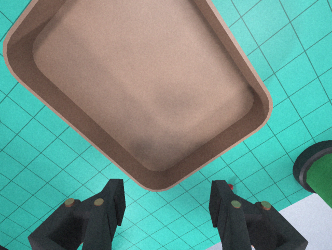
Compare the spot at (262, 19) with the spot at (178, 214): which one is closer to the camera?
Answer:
spot at (262, 19)
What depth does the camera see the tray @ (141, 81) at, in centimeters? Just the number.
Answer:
24.6
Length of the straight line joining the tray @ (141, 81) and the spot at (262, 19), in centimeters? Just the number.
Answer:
16.2
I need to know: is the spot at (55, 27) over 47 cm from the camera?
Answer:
No.
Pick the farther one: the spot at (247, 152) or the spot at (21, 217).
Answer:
spot at (21, 217)
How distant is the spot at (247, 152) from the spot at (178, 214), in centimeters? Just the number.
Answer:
16.8
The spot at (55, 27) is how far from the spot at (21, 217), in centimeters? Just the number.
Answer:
34.2
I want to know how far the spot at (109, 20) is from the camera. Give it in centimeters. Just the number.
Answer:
21.7
